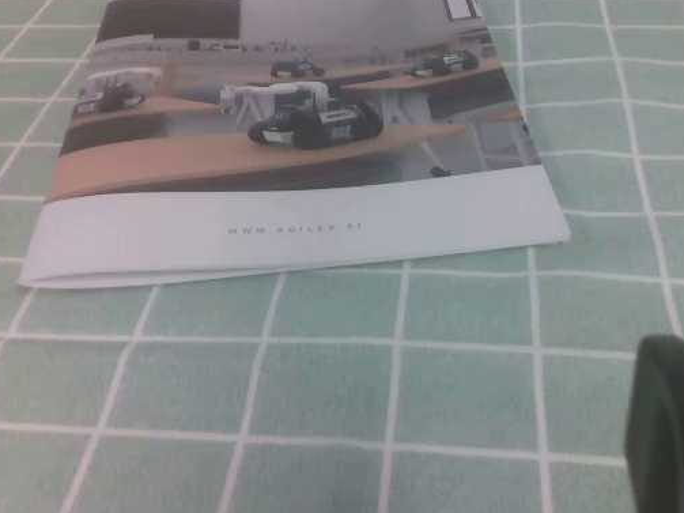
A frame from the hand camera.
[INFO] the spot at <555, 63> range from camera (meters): 0.403
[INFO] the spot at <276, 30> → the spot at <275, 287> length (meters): 0.190
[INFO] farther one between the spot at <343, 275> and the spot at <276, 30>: spot at <276, 30>
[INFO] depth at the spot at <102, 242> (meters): 0.324
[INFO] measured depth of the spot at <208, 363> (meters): 0.282
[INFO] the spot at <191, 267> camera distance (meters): 0.312
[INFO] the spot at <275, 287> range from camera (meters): 0.305
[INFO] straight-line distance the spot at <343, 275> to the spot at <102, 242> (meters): 0.096
